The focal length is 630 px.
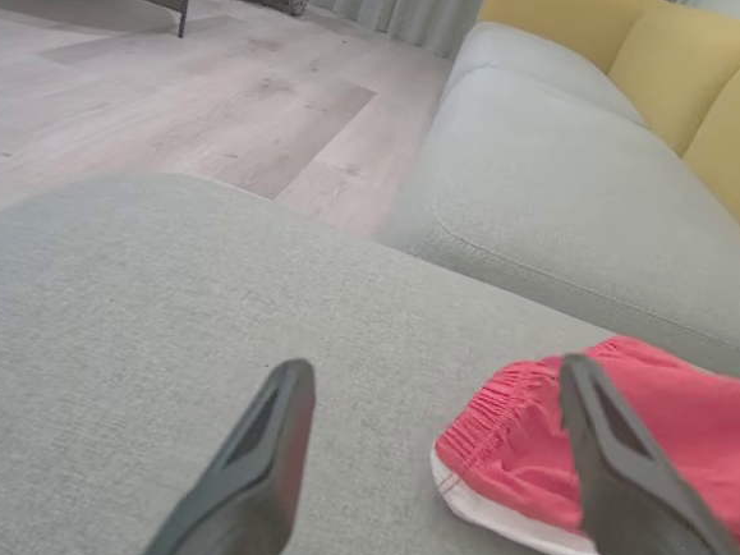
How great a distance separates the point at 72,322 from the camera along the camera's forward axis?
0.30 metres

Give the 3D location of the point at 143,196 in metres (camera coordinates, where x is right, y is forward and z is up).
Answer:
(-0.152, 0.443, 0.054)

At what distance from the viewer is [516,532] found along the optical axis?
0.768 ft

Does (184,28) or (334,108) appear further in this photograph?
(184,28)

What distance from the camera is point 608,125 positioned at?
49.05 inches

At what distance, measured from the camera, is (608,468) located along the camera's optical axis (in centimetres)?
7.8

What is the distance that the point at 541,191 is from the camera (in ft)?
2.41

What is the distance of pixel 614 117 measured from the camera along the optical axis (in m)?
1.36

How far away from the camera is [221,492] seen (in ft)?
0.25

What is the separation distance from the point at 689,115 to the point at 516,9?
1359mm

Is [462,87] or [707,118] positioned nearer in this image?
[462,87]

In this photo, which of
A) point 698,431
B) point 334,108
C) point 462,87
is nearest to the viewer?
point 698,431

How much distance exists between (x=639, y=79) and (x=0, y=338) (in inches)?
89.15

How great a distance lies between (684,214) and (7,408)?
850 millimetres

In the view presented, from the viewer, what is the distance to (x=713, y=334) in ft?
2.01

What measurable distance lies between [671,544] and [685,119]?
177.1 cm

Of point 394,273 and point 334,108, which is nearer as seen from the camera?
point 394,273

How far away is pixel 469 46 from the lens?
2081 mm

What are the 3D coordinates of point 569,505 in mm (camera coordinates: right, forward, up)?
(78, 234, -90)

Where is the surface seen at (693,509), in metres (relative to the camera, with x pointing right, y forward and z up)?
(0.039, 0.069, -0.028)

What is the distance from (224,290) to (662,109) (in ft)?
5.76

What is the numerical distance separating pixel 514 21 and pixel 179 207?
2.63 metres

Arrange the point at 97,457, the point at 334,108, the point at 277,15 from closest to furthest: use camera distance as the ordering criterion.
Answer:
the point at 97,457 < the point at 334,108 < the point at 277,15
